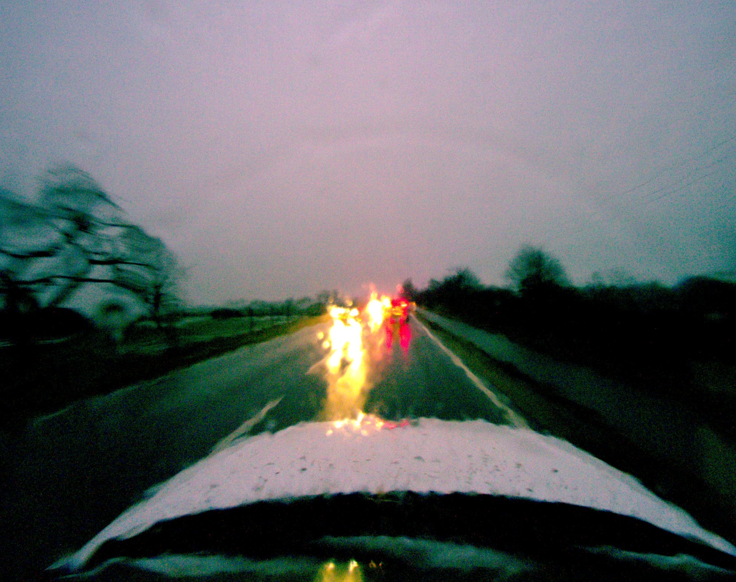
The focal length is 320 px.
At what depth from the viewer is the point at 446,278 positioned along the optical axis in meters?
64.4

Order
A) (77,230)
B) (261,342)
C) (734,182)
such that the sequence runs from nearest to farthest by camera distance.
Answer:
1. (734,182)
2. (261,342)
3. (77,230)

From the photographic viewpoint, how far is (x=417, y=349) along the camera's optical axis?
9.28m

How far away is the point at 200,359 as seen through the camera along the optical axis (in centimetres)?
1074

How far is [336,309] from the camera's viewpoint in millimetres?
25539

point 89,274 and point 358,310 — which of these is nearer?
point 89,274

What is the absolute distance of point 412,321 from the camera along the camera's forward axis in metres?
21.0

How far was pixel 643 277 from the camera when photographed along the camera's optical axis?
897 cm

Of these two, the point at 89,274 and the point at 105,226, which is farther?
the point at 89,274

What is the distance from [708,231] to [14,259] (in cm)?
2404

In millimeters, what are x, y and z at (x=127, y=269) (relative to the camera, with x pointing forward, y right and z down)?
(16831, -11803, -1025)

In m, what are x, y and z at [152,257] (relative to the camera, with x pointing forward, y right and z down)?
(13.76, -8.69, -1.34)

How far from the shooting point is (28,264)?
15488 mm

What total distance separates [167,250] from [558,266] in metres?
24.1

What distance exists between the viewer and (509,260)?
959 inches

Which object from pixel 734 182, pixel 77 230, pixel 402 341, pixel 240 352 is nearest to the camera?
pixel 734 182

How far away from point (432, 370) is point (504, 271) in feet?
66.2

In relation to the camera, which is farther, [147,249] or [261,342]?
[147,249]

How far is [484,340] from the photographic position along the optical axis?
39.6 feet

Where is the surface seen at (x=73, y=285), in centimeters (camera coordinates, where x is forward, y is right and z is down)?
(1513, -1289, -20)

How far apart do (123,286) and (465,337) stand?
16352 millimetres

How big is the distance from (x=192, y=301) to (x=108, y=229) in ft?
17.7

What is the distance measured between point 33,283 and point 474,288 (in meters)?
43.8
